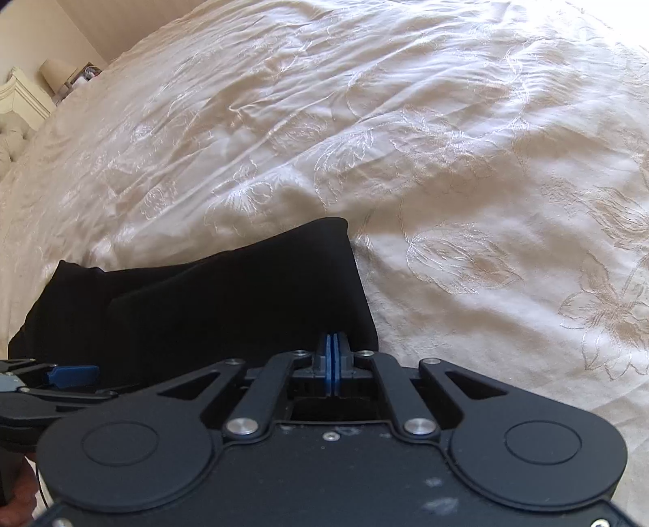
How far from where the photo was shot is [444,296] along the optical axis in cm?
16.5

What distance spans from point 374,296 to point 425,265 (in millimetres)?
36

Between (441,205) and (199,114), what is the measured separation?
1.006 ft

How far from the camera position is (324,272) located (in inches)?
6.82

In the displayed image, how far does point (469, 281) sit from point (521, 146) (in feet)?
0.362

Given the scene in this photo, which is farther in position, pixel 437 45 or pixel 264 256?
pixel 437 45

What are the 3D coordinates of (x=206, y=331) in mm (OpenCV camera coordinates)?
(-85, 42, 188)

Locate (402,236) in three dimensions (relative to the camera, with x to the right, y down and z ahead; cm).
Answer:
(4.4, -2.0, 18.7)

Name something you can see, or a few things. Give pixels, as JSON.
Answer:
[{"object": "lamp", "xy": [56, 77]}, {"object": "pale headboard", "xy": [20, 101]}]

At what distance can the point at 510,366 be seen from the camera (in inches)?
5.34

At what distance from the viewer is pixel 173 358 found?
189 mm

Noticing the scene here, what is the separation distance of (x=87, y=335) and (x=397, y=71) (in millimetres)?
394

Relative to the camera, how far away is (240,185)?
242mm

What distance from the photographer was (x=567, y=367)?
12.1 centimetres

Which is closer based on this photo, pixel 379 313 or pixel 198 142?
pixel 379 313

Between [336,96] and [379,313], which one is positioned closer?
[379,313]

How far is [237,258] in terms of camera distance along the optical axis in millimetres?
187

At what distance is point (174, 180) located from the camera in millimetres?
281
